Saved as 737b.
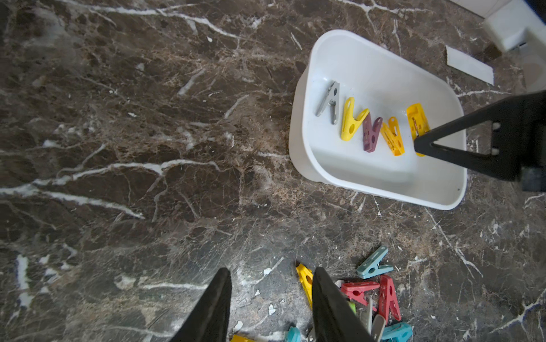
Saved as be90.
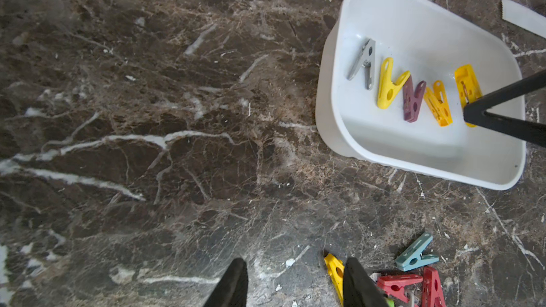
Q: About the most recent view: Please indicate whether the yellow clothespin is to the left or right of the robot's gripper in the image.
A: right
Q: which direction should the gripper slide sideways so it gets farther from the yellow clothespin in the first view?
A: left
